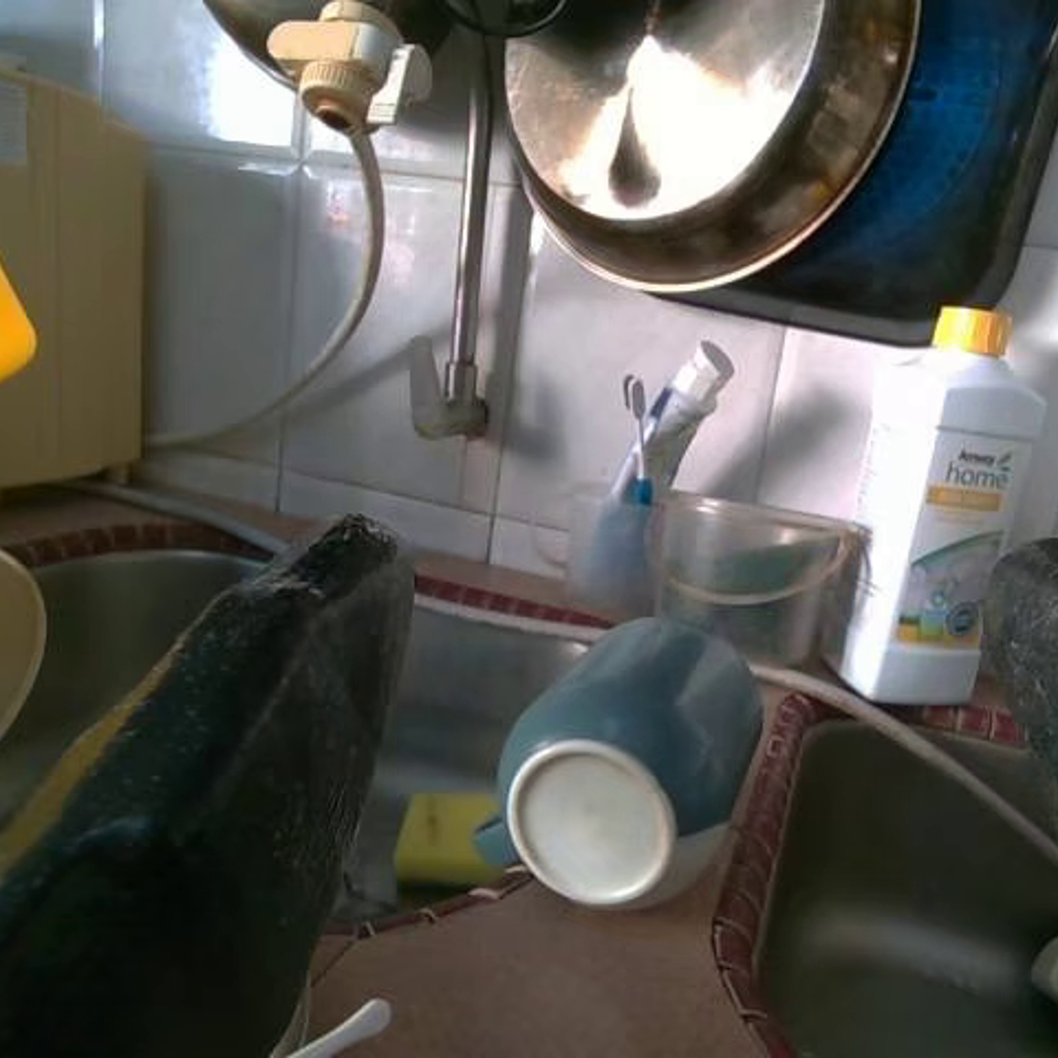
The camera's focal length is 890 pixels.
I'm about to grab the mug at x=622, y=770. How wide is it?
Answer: 7.7 cm
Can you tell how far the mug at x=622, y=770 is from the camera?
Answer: 27.1 cm
